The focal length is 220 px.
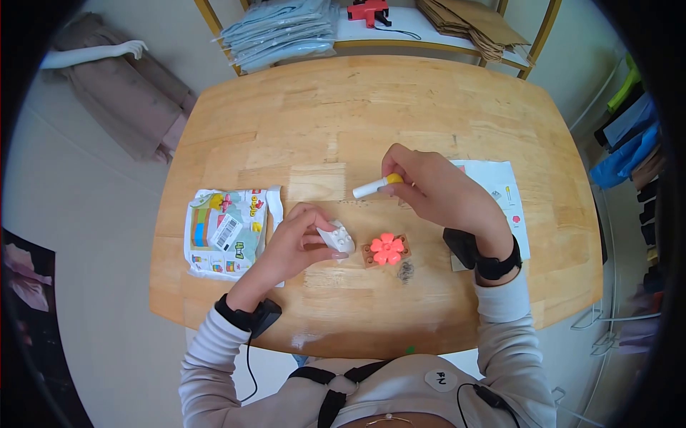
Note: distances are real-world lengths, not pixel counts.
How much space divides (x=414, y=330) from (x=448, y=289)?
0.085 meters

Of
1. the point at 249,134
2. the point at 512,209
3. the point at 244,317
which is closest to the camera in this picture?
the point at 244,317

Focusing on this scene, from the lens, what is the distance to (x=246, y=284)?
9.98 inches

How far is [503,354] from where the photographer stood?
0.168m

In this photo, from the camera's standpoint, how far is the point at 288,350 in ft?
1.029

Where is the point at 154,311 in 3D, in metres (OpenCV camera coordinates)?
(-0.460, 0.224, 0.367)

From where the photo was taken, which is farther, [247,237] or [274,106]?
[274,106]

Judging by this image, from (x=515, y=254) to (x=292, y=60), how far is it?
2.118ft

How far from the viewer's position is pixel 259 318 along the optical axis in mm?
280

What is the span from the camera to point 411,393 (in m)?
0.165

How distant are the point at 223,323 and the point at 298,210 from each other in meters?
0.191

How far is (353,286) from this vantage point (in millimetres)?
331

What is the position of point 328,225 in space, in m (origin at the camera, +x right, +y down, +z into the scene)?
(-0.015, 0.005, 0.313)

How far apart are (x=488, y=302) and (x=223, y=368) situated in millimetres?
360

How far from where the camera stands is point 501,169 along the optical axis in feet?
1.119

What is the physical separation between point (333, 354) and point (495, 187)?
41.8cm

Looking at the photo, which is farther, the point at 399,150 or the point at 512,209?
the point at 512,209

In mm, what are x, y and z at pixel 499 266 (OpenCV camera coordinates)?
(170, 47, 182)

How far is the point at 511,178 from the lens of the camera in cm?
33.5

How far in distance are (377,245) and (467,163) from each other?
0.254 m

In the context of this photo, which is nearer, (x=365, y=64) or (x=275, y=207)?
(x=275, y=207)

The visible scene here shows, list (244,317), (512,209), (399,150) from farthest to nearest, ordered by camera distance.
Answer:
(512,209)
(244,317)
(399,150)

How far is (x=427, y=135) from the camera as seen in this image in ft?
1.270
